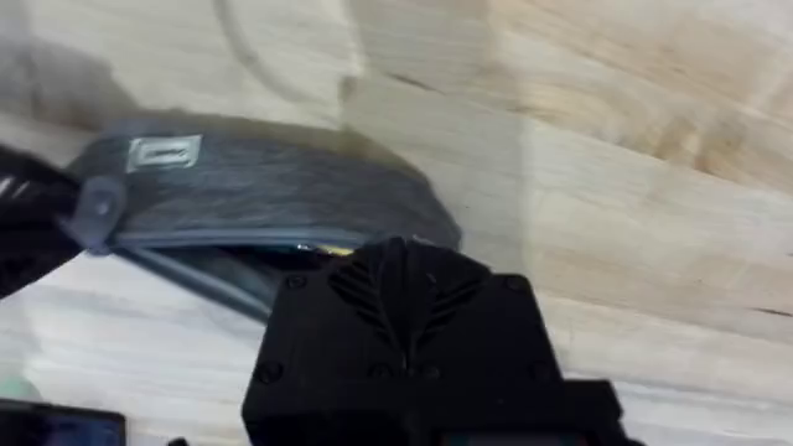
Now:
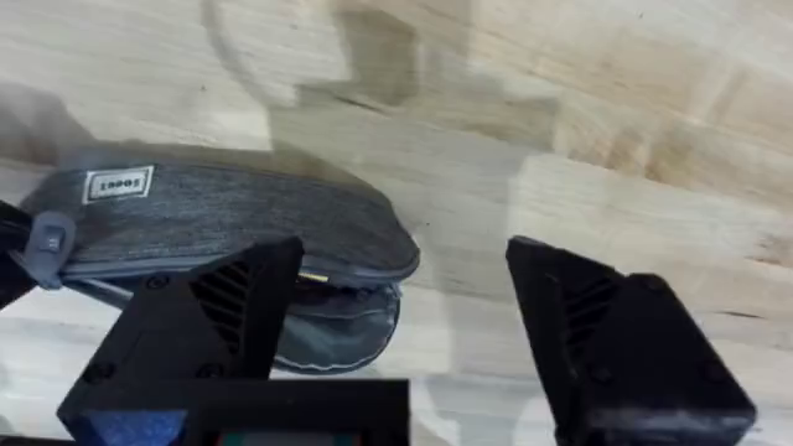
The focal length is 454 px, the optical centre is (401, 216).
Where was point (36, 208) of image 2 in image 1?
[82, 173]
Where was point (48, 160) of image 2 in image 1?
[91, 124]
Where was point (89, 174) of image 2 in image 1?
[135, 140]
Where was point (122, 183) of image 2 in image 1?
[168, 152]
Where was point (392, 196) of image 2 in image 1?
[432, 177]
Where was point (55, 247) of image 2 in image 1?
[104, 213]
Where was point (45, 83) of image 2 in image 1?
[92, 46]
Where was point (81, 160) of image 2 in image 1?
[126, 126]
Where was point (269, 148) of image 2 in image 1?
[315, 123]
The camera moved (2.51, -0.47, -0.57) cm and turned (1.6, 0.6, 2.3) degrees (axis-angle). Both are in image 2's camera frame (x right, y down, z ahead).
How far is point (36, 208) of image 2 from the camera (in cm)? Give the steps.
In image 1: (82, 173)
Lens distortion: small
With the camera's turn undone = (82, 173) rotated by (-1.6, -0.6, -2.3) degrees = (74, 198)
Parallax in x = 74 - 36 = 38 px
Pixels from centre = 74 - 401 = -327 px
Depth = (focal length · move right - pixels from centre · move ahead) / parallax = (454 · 2.51 - (-327) · (-0.57)) / 38 = (1139.54 - 186.39) / 38 = 953.15 / 38 = 25.1 cm
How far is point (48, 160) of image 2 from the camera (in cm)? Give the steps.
In image 1: (91, 124)
Lens distortion: small
With the camera's turn undone = (91, 124) rotated by (-1.6, -0.6, -2.3) degrees = (82, 149)
Parallax in x = 82 - 48 = 34 px
Pixels from centre = 82 - 401 = -319 px
Depth = (focal length · move right - pixels from centre · move ahead) / parallax = (454 · 2.51 - (-319) · (-0.57)) / 34 = (1139.54 - 181.83) / 34 = 957.71 / 34 = 28.2 cm
